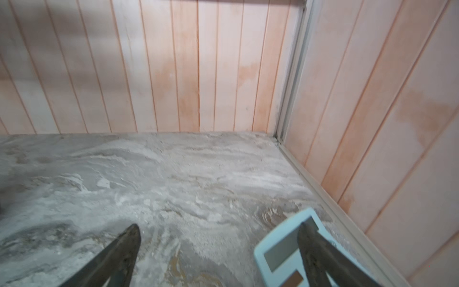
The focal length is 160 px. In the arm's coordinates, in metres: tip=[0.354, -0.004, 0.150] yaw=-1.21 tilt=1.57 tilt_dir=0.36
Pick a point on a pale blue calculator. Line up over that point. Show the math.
Pale blue calculator: at (280, 251)
Where the gripper would land: below the image
Error right in the image ≈ 0.074 m
Error up in the image ≈ 0.058 m
Image right, in the arm's axes = (cos(yaw), sin(yaw)) = (cos(-1.21), sin(-1.21)) = (0.353, -0.936)
Image up, in the arm's axes = (-sin(yaw), cos(yaw)) = (0.936, 0.353)
Move = error right · image right + error up · image up = 0.074 · (0.353, -0.936) + 0.058 · (0.936, 0.353) = (0.080, -0.049) m
Goal = tip + move = (0.354, -0.004) + (0.080, -0.049) = (0.434, -0.053) m
Length of the move = √(0.080² + (-0.049)²) = 0.094 m
Lined up before the move (within 0.02 m)? 0.094 ≥ 0.02, so no
